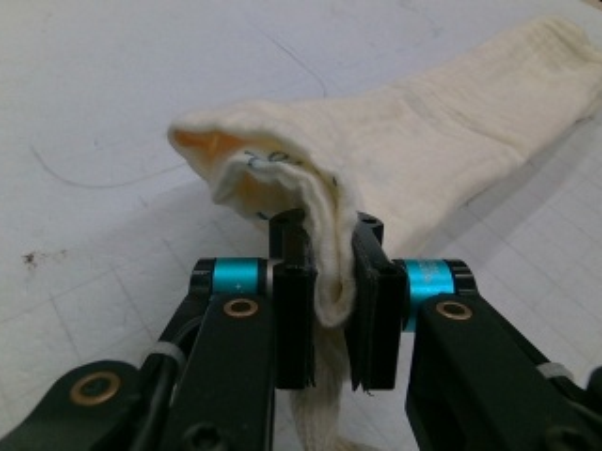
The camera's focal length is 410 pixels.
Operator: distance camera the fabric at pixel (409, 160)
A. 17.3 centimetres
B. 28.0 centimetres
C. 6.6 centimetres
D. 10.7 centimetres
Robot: A.
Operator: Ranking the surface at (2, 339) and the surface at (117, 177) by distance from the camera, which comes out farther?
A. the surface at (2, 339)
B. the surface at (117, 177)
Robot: B.
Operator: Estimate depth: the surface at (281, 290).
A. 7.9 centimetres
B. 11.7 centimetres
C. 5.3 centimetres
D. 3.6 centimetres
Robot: A.
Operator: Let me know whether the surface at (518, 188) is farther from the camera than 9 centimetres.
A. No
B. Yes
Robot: B.
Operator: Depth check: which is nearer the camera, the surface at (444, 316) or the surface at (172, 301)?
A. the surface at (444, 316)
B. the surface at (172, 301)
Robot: A.
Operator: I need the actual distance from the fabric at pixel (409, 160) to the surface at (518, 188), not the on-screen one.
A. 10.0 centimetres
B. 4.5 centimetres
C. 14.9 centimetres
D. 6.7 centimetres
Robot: D.
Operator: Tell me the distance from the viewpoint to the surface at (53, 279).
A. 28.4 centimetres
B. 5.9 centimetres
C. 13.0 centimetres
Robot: C.
